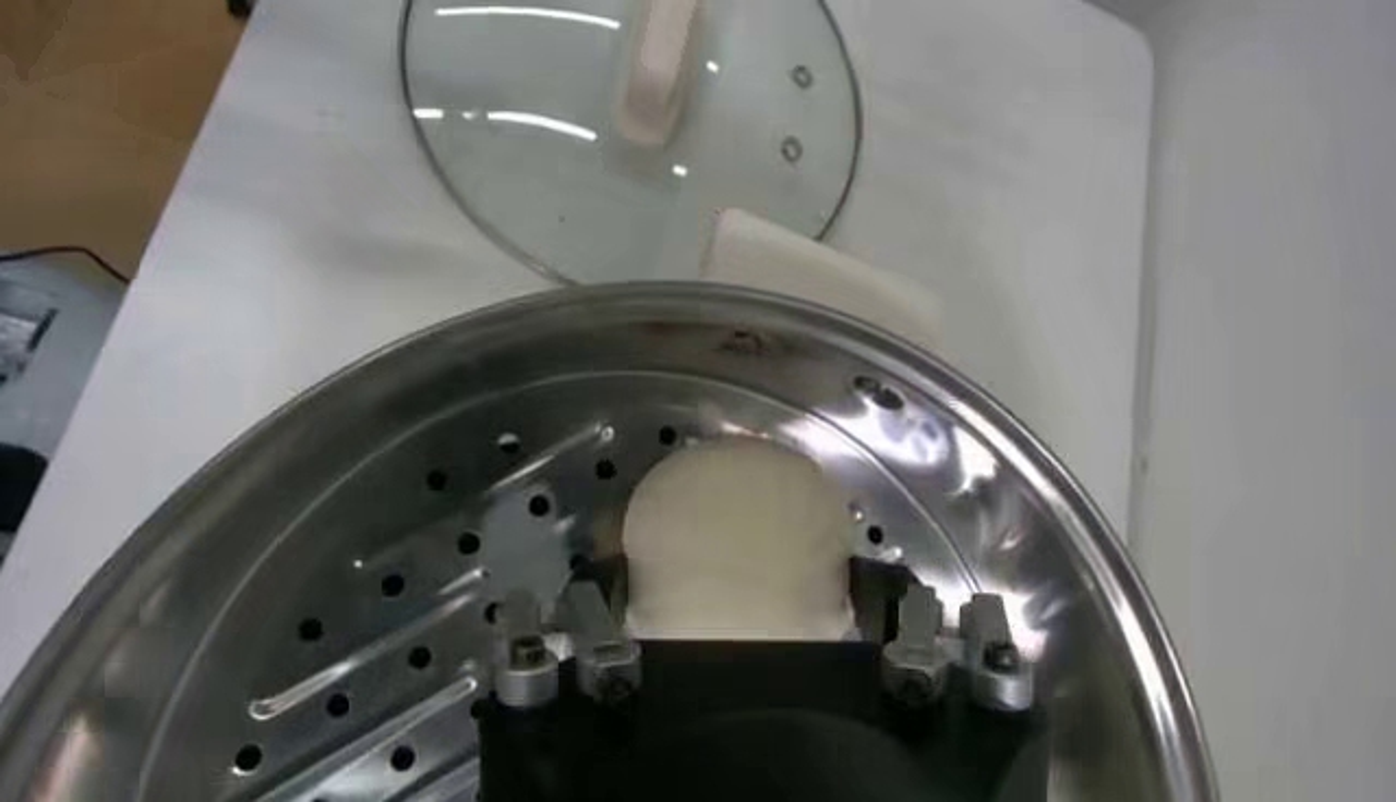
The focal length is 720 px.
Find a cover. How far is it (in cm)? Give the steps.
Pixel: (524, 162)
Endpoints: (422, 141), (860, 141)
Span in the image = 860 - 422 = 438 px
Actual span ≈ 26.6 cm
Distance from the camera = focal length × actual span / span in the image = 720 × 26.6 / 438 = 43.7 cm
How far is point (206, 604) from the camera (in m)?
0.204
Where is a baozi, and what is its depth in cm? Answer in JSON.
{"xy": [733, 541], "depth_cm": 22.4}
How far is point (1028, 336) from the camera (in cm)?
47.8
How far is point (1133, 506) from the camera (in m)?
0.477
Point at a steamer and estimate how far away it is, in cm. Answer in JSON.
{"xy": [1050, 567], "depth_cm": 24.1}
